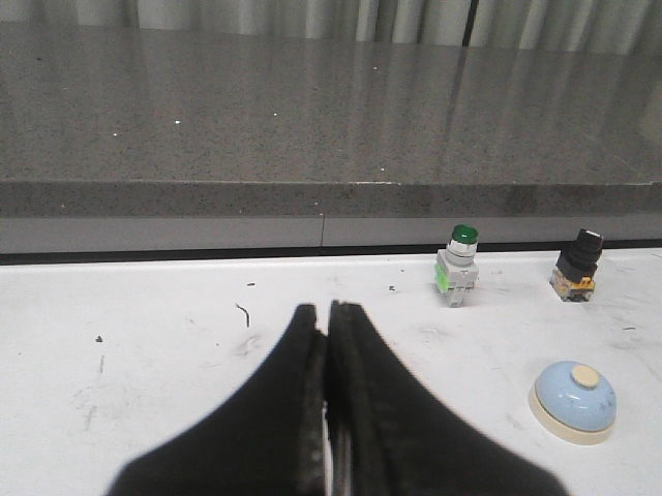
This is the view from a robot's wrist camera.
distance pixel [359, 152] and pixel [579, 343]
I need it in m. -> 0.301 metres.
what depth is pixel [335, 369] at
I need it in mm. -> 100 millimetres.
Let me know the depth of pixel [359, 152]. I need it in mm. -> 589 millimetres.
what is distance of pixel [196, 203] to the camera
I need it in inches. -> 20.0 inches.
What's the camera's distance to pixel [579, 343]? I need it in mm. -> 480 millimetres.
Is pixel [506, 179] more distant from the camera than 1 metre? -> Nope.
